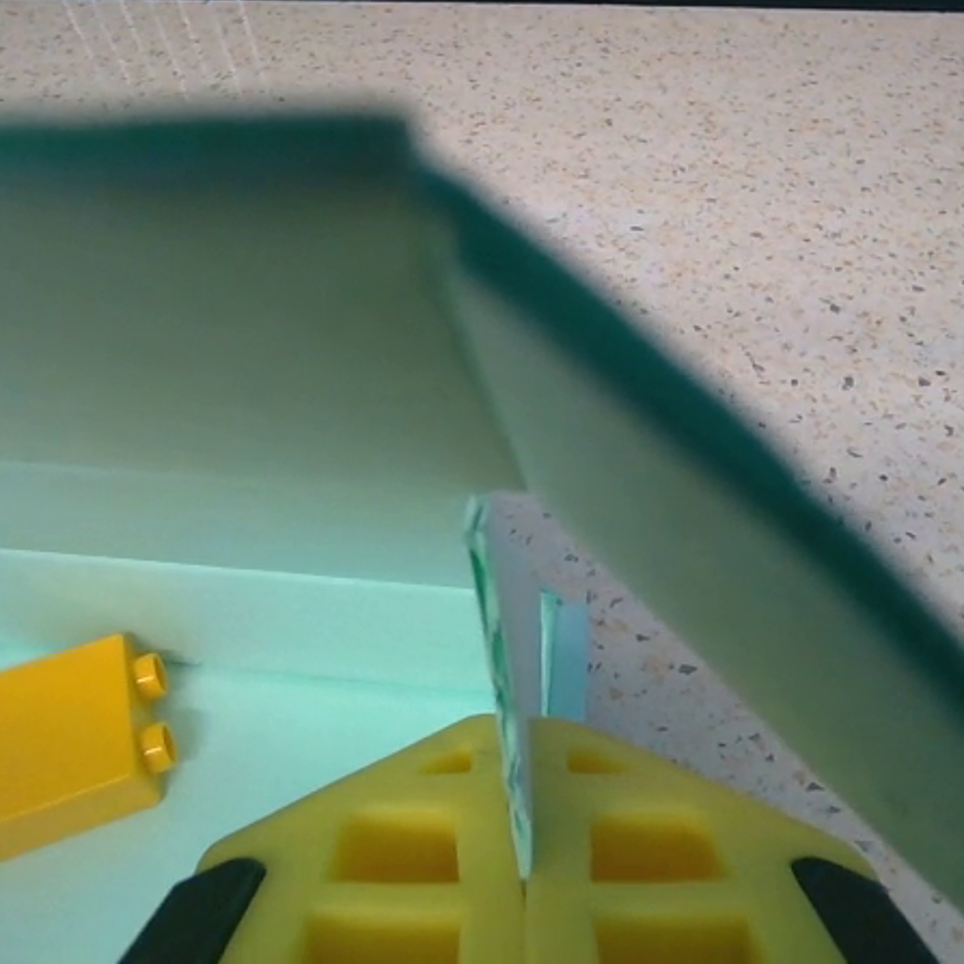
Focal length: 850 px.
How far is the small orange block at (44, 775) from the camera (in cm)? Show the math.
True span ≈ 3.4 cm
Endpoints: (10, 668), (64, 837)
Apparent span = sqrt((64 - 10)^2 + (837 - 668)^2) = 177 px
Distance from the camera = focal length * true span / apparent span = 850 * 3.4 / 177 = 16.3 cm
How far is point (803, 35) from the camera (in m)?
0.375
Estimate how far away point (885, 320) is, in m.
0.249
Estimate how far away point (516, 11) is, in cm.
41.0
